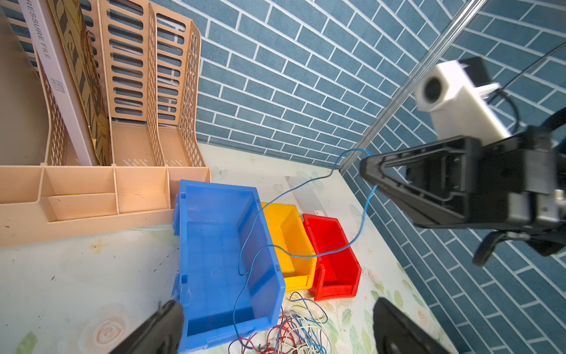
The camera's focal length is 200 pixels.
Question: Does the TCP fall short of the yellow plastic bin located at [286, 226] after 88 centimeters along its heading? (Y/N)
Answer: N

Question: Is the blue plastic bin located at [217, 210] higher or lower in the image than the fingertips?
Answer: In the image, the blue plastic bin located at [217, 210] appears higher than the fingertips.

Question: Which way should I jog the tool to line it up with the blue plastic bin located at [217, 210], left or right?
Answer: The blue plastic bin located at [217, 210]? left.

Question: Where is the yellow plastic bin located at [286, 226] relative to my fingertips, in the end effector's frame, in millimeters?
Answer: Shift 24 millimeters right, 222 millimeters down and 351 millimeters forward.

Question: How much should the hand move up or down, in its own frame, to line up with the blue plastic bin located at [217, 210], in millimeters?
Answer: The up/down move of the end effector in its own frame that lines it up with the blue plastic bin located at [217, 210] is 140 millimeters down.

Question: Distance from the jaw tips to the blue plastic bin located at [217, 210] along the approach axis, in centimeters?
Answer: Approximately 29.4 centimeters.

